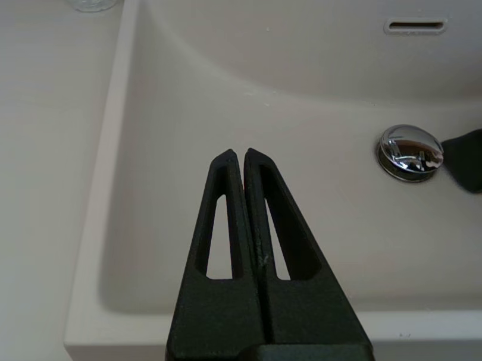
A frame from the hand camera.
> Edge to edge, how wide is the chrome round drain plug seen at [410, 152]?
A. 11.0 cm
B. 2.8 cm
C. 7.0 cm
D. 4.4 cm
C.
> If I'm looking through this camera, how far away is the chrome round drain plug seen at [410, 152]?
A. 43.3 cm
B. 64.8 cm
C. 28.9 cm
A.
